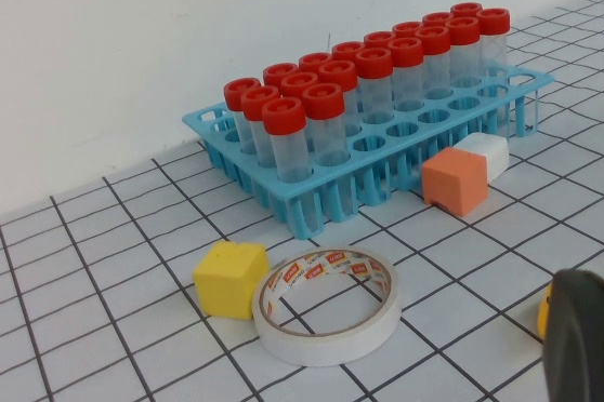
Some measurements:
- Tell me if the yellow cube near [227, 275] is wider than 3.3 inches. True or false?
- false
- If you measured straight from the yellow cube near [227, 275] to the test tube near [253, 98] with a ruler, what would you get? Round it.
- 5 inches
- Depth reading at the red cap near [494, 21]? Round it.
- 22 inches
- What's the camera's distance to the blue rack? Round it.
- 22 inches
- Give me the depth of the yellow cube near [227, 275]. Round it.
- 16 inches
